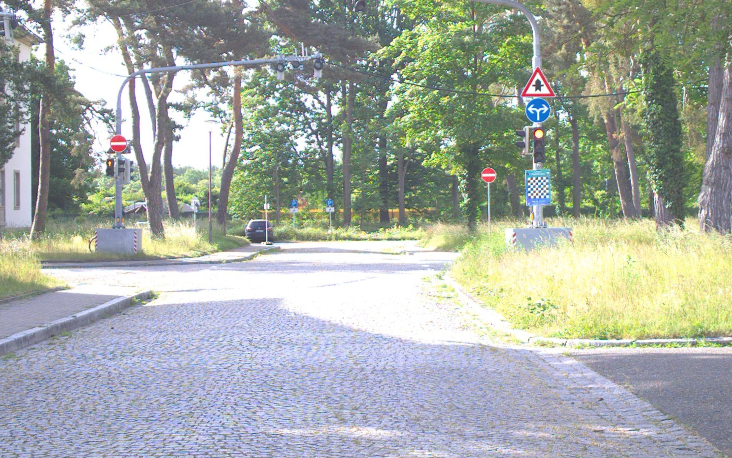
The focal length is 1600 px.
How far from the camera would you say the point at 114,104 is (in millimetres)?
58947

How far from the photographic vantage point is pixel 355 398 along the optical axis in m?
13.1

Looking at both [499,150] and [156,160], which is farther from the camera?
[499,150]

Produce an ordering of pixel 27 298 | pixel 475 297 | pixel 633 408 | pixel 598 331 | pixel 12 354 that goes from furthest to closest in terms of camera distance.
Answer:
1. pixel 475 297
2. pixel 27 298
3. pixel 598 331
4. pixel 12 354
5. pixel 633 408

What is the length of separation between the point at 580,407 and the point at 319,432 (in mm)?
2913

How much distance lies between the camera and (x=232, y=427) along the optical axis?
11119 mm

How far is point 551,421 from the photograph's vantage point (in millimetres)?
11850

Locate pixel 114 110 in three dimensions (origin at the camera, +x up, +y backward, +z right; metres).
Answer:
(4.35, -58.95, -9.26)

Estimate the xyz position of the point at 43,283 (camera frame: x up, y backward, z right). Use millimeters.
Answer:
(-974, -28569, -5762)

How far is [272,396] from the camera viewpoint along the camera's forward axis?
42.7 ft

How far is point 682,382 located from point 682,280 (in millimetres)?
6137

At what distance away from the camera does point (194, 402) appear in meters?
12.7

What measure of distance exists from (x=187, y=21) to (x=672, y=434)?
158ft

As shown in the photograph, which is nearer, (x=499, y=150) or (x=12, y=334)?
(x=12, y=334)

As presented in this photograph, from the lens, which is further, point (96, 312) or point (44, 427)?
point (96, 312)

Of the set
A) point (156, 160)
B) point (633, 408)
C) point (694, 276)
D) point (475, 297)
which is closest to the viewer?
point (633, 408)

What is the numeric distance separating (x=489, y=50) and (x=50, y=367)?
5128 cm

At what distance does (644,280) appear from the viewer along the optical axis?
2292cm

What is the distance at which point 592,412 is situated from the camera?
1266 cm

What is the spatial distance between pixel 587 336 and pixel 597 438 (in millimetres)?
8027

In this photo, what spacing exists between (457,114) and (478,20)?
5.00 metres

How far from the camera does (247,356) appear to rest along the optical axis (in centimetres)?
1681

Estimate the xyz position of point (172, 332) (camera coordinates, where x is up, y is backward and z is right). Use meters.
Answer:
(-1.34, -20.84, -2.52)
